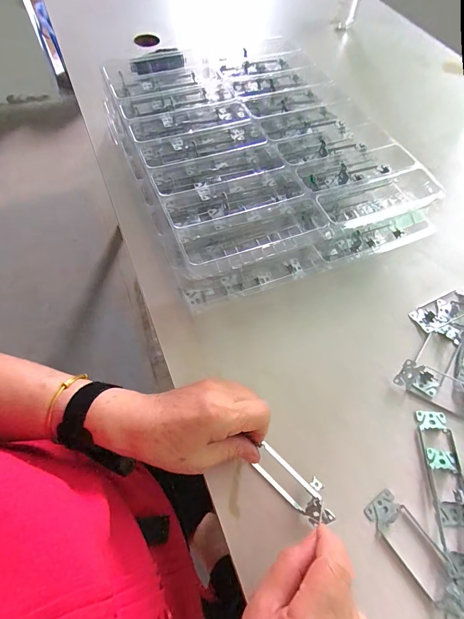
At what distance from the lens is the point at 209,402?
0.891ft

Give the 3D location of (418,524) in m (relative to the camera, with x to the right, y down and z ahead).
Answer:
(0.179, 0.207, 0.301)

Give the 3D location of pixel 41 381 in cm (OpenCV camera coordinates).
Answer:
(-18.3, 6.9, 29.9)

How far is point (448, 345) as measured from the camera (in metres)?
0.392

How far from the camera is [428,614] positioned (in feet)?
0.883

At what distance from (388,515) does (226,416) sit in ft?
0.633

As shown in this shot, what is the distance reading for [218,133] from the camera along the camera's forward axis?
17.34 inches

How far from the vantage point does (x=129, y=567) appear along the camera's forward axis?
0.798 ft

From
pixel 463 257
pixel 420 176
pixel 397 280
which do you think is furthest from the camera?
pixel 463 257

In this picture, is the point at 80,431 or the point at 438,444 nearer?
the point at 80,431

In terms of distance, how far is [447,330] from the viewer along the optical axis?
396 mm

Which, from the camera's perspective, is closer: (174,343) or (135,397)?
(135,397)

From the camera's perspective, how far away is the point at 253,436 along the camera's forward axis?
296mm

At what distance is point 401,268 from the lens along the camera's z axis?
450mm

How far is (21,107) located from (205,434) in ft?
7.604

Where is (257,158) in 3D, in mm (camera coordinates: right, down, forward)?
(36, -211, 435)

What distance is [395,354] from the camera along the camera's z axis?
38.8 centimetres

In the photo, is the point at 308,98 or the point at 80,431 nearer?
the point at 80,431

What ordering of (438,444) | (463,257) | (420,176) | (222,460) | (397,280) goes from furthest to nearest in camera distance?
(463,257) → (397,280) → (420,176) → (438,444) → (222,460)

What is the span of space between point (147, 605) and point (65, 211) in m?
1.677

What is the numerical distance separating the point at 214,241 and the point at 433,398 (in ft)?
1.027

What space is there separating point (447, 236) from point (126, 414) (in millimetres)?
538

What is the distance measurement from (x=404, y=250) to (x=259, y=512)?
0.387m
